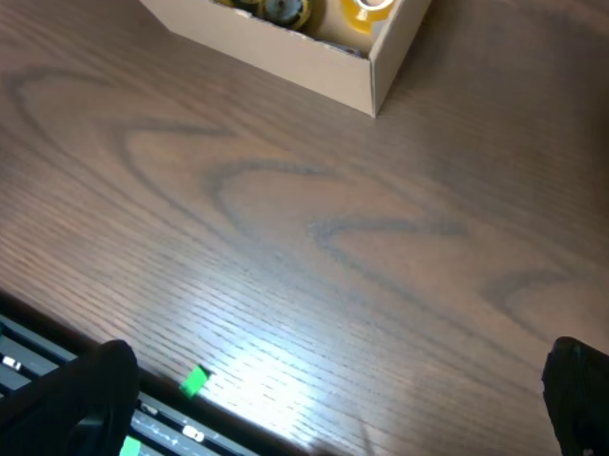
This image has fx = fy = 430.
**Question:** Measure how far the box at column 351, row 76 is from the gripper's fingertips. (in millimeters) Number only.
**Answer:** 214

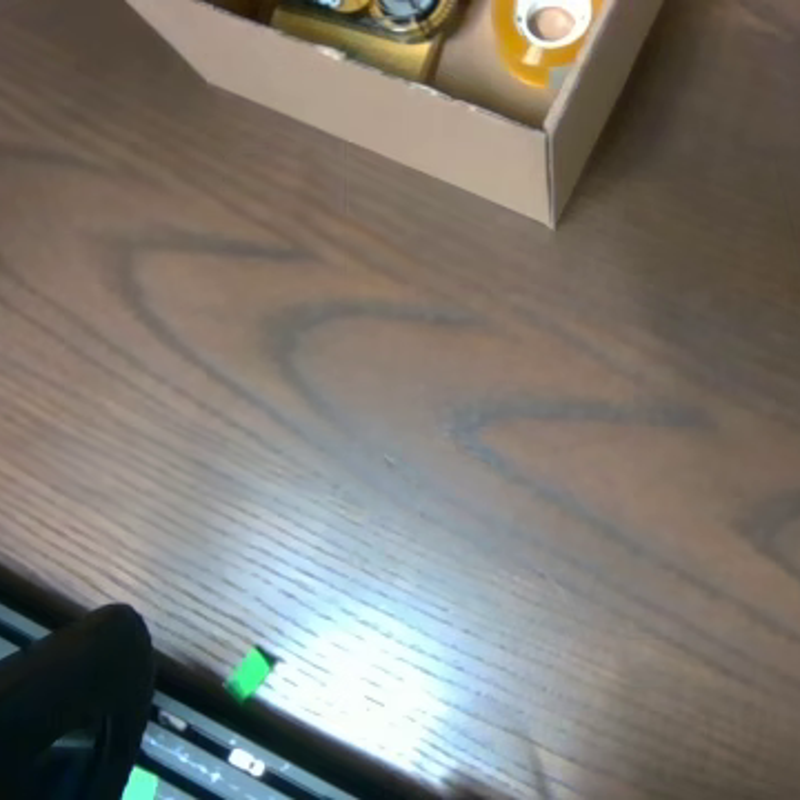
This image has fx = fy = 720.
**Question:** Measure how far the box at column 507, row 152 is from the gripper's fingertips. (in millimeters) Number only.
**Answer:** 212

